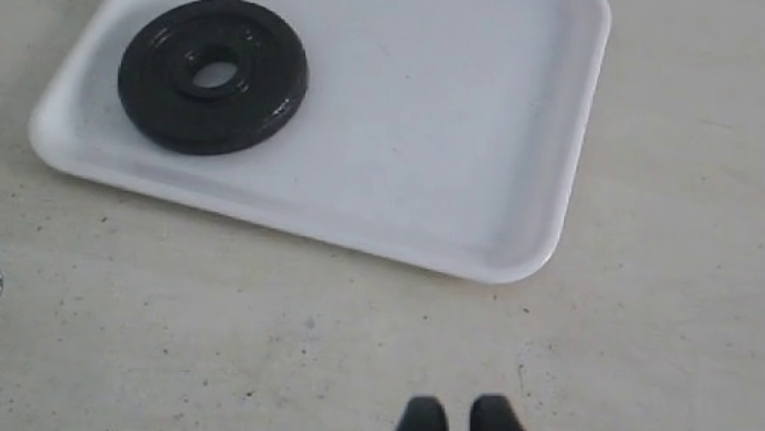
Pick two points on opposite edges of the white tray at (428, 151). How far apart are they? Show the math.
Actual span ~ 26.2 cm
Edge pixels: (90, 23), (582, 140)
Span in the image = sqrt((582 - 90)**2 + (140 - 23)**2) = 506 px
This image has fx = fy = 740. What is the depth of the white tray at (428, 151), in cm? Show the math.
Depth = focal length * actual span / span in the image = 740 * 26.2 / 506 = 38.3 cm
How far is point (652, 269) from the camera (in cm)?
34.7
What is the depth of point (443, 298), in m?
0.337
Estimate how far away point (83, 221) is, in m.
0.347
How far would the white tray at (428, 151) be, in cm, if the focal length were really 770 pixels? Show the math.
Depth = focal length * actual span / span in the image = 770 * 26.2 / 506 = 39.9 cm
